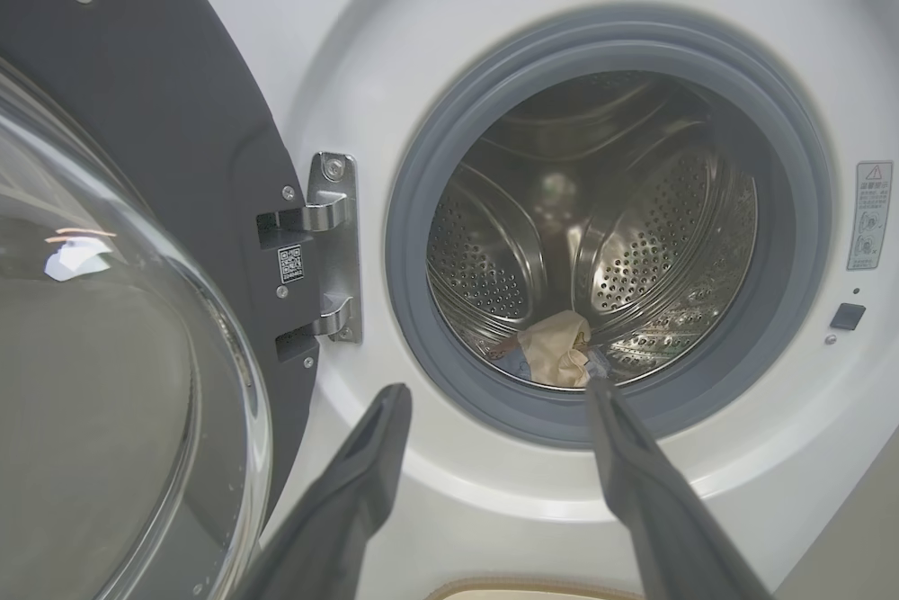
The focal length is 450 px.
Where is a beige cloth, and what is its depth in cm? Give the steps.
Pixel: (548, 340)
Endpoints: (522, 349), (584, 349)
Apparent size = 584 − 522 = 62 px
Real size ≈ 7.5 cm
Distance from the camera = focal length × real size / apparent size = 450 × 7.5 / 62 = 54.4 cm
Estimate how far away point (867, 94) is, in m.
0.278
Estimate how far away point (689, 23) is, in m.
0.259
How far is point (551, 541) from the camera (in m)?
0.430
